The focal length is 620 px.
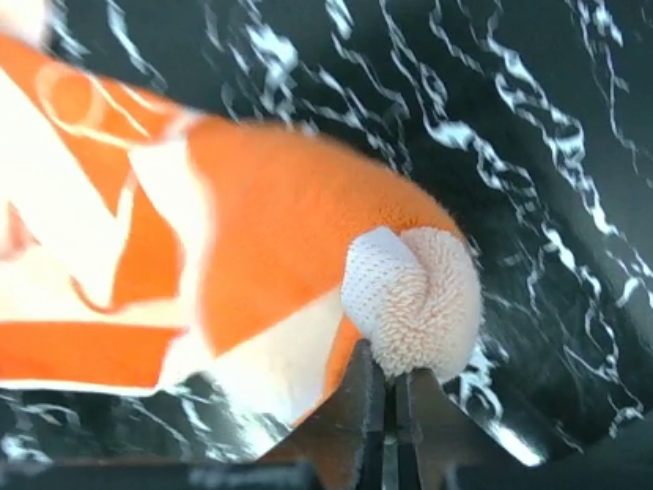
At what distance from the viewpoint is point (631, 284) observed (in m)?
0.394

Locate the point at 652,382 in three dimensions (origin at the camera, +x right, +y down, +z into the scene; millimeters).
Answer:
(220, 92, 389)

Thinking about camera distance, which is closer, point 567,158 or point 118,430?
point 567,158

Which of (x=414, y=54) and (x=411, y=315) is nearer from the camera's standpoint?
(x=411, y=315)

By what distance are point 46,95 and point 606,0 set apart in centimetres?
39.7

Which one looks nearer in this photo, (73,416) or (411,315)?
(411,315)

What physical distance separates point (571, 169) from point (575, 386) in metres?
0.148

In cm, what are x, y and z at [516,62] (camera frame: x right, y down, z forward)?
(13.0, -12.5, 41.5)

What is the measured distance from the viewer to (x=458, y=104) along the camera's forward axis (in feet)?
1.382

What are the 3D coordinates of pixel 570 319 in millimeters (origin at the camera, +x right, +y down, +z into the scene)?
(165, 50, 401)

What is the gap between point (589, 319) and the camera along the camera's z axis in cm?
39.8

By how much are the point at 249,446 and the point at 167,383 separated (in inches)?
2.87

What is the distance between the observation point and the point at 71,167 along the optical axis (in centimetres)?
45.7

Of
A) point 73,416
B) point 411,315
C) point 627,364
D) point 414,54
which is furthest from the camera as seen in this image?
point 73,416

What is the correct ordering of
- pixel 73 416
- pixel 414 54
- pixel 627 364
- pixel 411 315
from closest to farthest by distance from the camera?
pixel 411 315 → pixel 627 364 → pixel 414 54 → pixel 73 416

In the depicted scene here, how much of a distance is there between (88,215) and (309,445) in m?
0.399

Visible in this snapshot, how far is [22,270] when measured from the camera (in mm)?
447

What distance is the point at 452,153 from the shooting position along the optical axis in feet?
1.380

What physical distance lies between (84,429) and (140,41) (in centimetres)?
28.3

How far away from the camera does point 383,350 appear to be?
0.440 ft

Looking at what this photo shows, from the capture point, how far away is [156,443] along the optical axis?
1.483 ft

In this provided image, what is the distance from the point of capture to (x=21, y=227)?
0.465 metres

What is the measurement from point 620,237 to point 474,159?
0.368ft
